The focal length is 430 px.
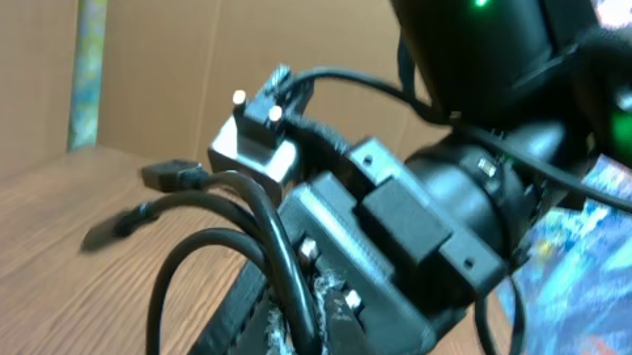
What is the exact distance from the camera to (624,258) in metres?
0.83

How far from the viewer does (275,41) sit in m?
0.77

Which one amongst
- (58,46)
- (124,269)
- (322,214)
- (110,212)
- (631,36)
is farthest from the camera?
(58,46)

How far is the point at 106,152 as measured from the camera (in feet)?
2.78

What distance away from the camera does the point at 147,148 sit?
2.839 ft

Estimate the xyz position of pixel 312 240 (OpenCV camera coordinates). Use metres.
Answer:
(-0.001, 0.021, 0.141)

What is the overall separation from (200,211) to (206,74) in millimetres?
268

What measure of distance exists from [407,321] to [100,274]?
493mm

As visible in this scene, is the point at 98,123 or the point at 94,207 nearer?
the point at 94,207

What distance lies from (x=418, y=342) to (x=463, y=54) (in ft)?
0.37

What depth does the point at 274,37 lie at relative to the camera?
764mm

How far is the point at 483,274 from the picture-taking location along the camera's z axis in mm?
125

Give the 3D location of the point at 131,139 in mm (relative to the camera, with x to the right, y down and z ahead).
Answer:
(-377, -78, 863)

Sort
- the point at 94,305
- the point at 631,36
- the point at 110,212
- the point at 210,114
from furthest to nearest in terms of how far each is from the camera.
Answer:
the point at 210,114, the point at 110,212, the point at 94,305, the point at 631,36

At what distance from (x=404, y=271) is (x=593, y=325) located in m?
0.97

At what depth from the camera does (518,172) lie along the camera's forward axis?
175 mm

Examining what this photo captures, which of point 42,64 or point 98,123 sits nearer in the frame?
point 42,64

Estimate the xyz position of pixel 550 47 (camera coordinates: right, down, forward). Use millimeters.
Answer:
(99, -55, 176)

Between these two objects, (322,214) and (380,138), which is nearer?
(322,214)

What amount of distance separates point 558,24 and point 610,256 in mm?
839

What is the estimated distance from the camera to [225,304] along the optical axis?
0.14 m

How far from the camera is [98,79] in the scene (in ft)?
2.71
